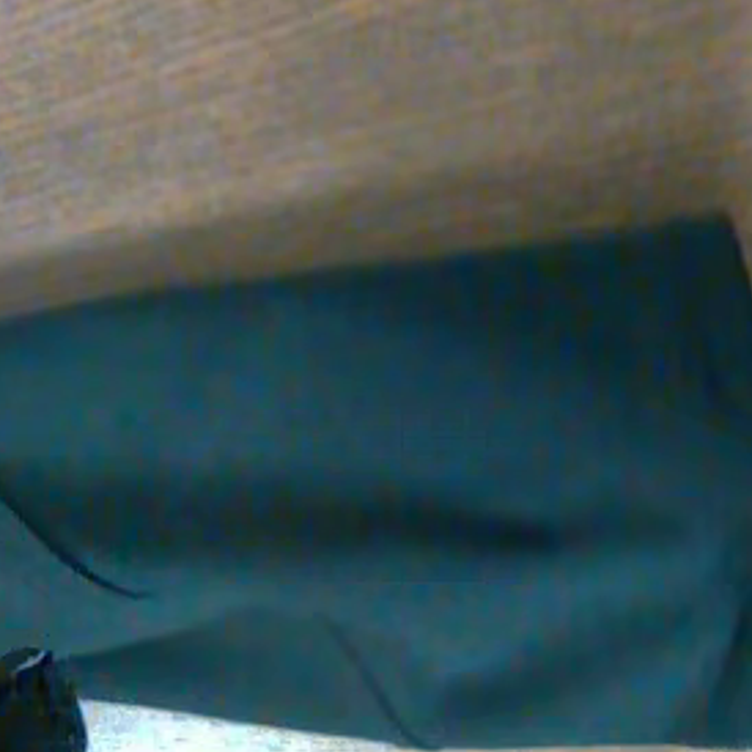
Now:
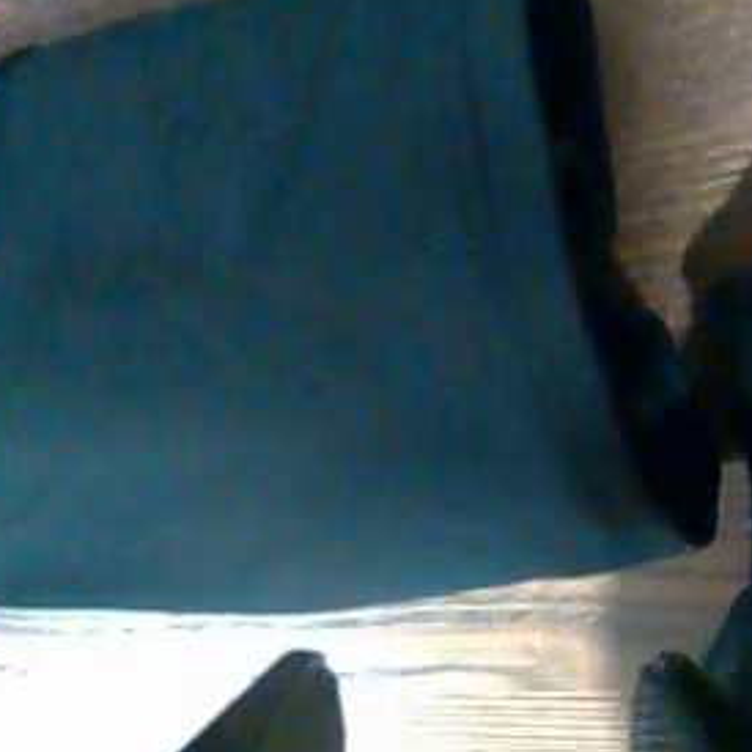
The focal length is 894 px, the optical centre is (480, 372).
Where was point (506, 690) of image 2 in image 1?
out of view
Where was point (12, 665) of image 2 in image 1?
out of view
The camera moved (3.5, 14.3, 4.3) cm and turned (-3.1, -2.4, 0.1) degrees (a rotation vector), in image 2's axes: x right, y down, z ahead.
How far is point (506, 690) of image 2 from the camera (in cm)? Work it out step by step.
In image 1: out of view, so can't triangulate
Depth: about 15.0 cm
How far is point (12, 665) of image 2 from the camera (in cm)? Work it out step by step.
In image 1: out of view, so can't triangulate
Depth: about 19.3 cm
